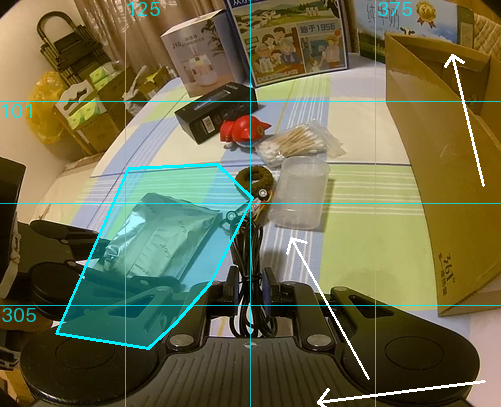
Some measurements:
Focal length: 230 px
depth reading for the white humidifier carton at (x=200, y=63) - 42.5 cm
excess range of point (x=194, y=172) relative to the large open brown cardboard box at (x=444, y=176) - 19.3 cm
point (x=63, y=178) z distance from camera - 122.9 cm
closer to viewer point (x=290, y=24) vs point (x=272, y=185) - point (x=272, y=185)
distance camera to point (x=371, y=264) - 18.6 cm
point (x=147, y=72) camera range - 100.8 cm
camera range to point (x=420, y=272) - 16.5 cm
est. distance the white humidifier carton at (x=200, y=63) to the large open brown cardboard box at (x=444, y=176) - 49.3 cm
